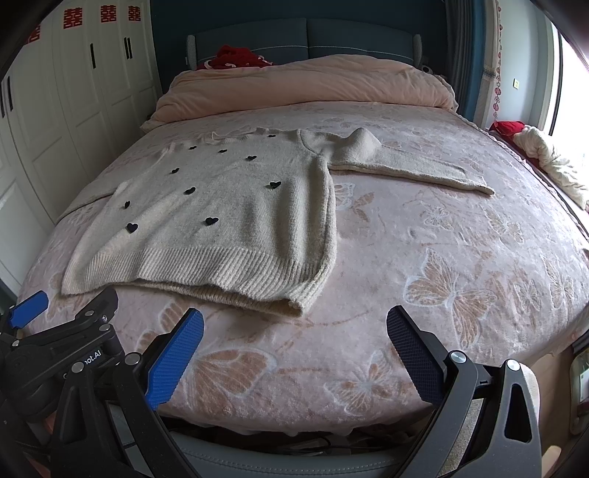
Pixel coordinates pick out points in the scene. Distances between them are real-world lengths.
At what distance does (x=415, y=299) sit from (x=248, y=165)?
14.49 inches

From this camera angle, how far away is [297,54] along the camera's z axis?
1333mm

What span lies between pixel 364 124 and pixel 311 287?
68.4cm

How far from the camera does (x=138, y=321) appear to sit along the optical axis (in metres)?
0.206

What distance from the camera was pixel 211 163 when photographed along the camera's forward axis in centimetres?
45.0

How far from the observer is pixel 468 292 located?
20.2cm

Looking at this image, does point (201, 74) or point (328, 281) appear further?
point (201, 74)

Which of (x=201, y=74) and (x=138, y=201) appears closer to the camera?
(x=138, y=201)

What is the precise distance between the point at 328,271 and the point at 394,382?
0.127 m

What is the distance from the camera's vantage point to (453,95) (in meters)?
1.052

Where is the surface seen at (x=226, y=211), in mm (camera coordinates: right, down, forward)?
(-100, -51, 322)

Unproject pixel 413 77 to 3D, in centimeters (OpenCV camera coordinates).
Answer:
(75.4, -108.3, 101.6)

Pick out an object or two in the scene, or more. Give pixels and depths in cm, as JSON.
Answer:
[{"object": "long sleeve", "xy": [412, 166], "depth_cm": 41.4}]

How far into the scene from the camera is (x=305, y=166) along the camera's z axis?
401 millimetres

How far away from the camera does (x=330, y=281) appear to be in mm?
234

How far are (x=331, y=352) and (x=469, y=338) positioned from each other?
14.3 cm

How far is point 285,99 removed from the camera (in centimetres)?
90.8

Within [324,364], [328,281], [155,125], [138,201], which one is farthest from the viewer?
[155,125]
